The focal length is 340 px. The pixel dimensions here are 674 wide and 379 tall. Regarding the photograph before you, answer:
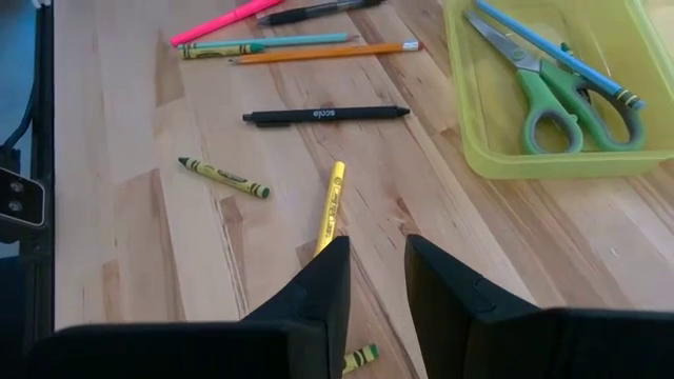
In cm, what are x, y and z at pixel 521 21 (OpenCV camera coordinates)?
(16.8, -16.0, 31.8)

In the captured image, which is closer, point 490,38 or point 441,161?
point 441,161

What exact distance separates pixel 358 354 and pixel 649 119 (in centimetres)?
27.3

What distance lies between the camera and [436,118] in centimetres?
28.3

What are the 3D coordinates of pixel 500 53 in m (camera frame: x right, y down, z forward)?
(0.142, -0.125, 0.305)

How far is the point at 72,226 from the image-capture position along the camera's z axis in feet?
0.913

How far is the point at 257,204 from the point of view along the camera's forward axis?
268 mm

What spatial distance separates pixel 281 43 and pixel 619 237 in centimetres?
32.5

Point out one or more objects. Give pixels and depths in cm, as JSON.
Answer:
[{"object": "supply box", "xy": [557, 95], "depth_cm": 26.8}]

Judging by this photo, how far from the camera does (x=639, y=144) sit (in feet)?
0.771

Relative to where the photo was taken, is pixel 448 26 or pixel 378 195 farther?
pixel 448 26

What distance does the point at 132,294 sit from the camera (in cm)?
24.7

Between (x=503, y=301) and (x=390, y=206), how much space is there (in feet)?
0.628

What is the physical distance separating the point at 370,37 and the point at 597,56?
200 mm

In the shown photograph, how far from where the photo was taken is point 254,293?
0.779ft

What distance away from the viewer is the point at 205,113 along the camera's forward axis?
0.316 m

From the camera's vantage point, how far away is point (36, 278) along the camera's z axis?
0.260 meters

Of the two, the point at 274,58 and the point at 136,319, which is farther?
the point at 274,58
